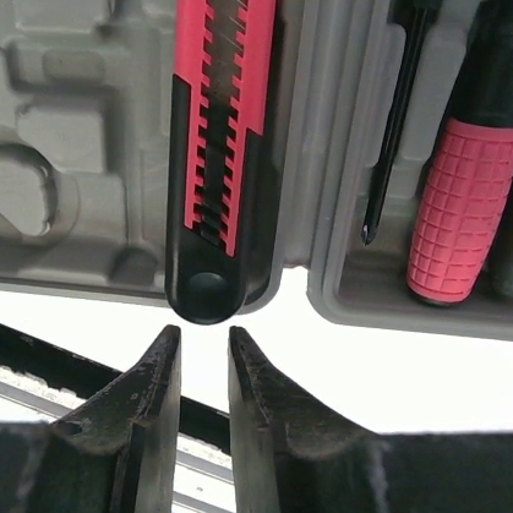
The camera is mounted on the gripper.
If this photo were flipped left-to-right, on which side would the grey tool case located at (25, 94) appear, left or right? Right
When adding a border on one side to centre the grey tool case located at (25, 94), which side gets the border, left or right? Left
